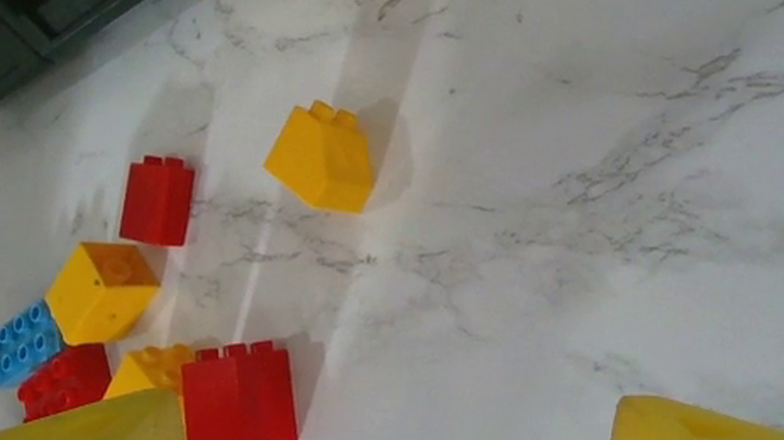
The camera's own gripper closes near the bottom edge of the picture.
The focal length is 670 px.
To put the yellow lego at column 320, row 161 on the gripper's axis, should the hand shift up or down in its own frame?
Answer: For pointing at the yellow lego at column 320, row 161, the required vertical shift in gripper coordinates is down.
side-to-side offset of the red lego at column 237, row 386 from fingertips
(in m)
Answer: It comes to 0.062 m to the left.
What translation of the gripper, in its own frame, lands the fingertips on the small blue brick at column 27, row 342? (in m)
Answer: Move 0.198 m to the left, 0.158 m down and 0.211 m forward.
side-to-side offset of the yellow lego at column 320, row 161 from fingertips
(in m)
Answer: It comes to 0.030 m to the left.
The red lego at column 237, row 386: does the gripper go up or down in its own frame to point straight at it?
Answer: In the end effector's frame, the vertical direction toward the red lego at column 237, row 386 is down.
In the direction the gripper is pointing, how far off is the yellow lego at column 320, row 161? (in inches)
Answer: Close to 6.2 in.
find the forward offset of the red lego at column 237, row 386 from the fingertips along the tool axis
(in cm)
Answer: About 12.8 cm.
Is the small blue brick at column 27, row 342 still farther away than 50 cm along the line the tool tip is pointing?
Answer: no
